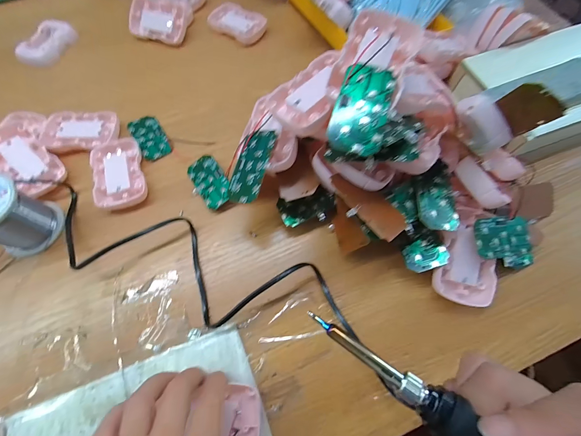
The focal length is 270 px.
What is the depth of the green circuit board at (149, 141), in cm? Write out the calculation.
Endpoints: (139, 118), (160, 158)
Physical size ≈ 5.9 cm
Apparent size = sqrt((160 - 139)^2 + (158 - 118)^2) = 45 px
Distance = focal length * physical size / apparent size = 270 * 5.9 / 45 = 35.4 cm
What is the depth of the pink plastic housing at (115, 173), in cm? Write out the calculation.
Endpoints: (119, 138), (119, 210)
Physical size ≈ 8.5 cm
Apparent size = 210 - 138 = 72 px
Distance = focal length * physical size / apparent size = 270 * 8.5 / 72 = 31.9 cm
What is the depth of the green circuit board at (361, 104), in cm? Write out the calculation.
Endpoints: (376, 66), (350, 154)
Physical size ≈ 6.5 cm
Apparent size = sqrt((376 - 350)^2 + (154 - 66)^2) = 92 px
Distance = focal length * physical size / apparent size = 270 * 6.5 / 92 = 19.1 cm
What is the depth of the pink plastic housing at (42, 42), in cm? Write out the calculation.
Endpoints: (24, 63), (68, 22)
Physical size ≈ 9.1 cm
Apparent size = sqrt((68 - 24)^2 + (63 - 22)^2) = 60 px
Distance = focal length * physical size / apparent size = 270 * 9.1 / 60 = 41.0 cm
